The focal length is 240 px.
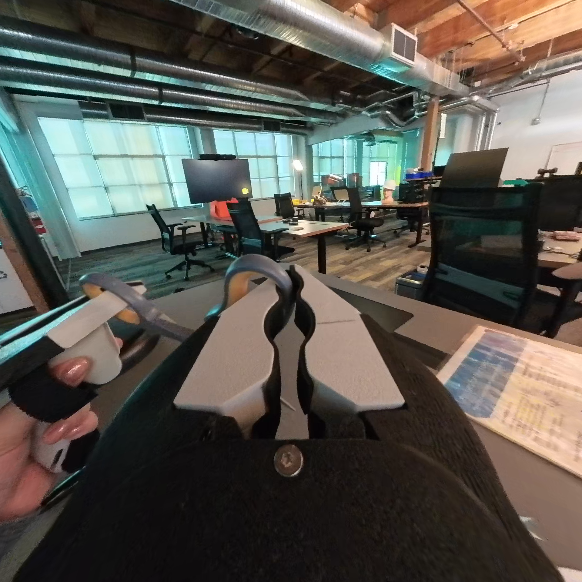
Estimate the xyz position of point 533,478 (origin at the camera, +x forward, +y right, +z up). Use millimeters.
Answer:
(212, 210, -163)

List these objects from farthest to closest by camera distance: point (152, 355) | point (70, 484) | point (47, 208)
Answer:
point (47, 208)
point (152, 355)
point (70, 484)

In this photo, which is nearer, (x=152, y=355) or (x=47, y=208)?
(x=152, y=355)

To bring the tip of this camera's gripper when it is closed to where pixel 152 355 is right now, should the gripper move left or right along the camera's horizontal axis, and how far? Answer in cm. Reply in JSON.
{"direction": "left", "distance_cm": 23.9}

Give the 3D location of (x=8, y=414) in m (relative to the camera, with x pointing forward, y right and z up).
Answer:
(0.150, -0.174, -0.076)

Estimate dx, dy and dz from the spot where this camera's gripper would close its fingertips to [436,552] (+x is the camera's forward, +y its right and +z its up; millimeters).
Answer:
(-114, 24, -55)

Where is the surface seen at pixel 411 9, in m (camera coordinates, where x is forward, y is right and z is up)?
(3.455, 1.709, 3.979)

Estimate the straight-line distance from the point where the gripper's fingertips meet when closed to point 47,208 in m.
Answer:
6.781

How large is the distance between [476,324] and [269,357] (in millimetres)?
490

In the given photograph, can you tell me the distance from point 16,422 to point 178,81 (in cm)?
543.5

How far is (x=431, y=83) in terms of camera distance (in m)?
4.416

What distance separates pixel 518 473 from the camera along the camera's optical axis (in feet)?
0.708

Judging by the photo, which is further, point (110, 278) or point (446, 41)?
point (446, 41)

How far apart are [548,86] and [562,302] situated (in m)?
7.113

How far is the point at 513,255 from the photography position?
0.906m

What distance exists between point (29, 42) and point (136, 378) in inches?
188.77

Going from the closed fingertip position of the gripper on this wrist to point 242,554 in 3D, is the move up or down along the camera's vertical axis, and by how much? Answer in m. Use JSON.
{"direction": "down", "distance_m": 0.056}

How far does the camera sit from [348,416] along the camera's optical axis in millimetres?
64

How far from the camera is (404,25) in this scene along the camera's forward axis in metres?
3.597

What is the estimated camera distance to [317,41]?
9.235 feet

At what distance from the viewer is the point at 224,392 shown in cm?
6.8

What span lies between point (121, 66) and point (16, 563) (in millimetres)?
5148

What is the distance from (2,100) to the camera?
149.12 inches

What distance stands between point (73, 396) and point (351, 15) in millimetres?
5372

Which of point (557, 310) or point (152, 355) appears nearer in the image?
point (152, 355)

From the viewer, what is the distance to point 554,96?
4917 mm

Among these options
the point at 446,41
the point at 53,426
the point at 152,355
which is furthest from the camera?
the point at 446,41
